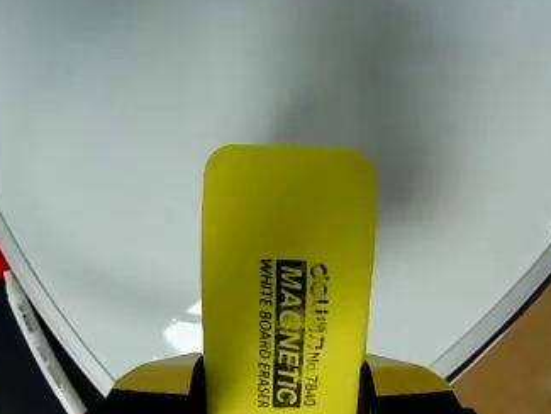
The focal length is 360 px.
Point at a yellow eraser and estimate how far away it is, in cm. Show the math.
Pixel: (285, 209)
Edge pixels: (202, 313), (367, 313)
Size in pixels = 367 - 202 = 165 px
Physical size: about 4.4 cm
Depth = focal length * physical size / size in pixels = 360 * 4.4 / 165 = 9.6 cm
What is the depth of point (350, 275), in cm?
9.2
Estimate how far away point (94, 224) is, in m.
0.20
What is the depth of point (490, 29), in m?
0.20
